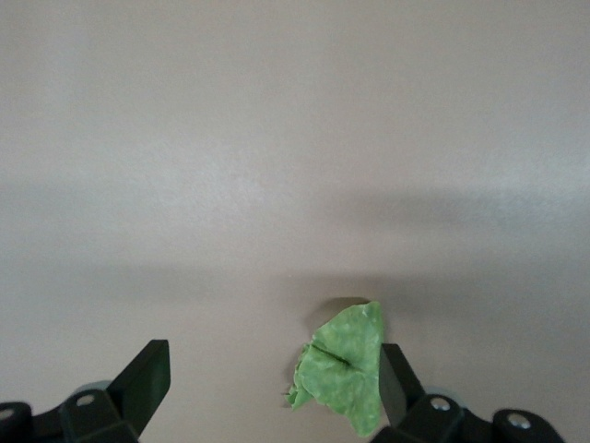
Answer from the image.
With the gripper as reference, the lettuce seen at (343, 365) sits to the right.
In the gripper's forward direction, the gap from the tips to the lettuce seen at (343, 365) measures 14.5 cm.
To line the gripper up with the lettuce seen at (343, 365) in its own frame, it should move 5.0 cm to the right and 7.5 cm down.
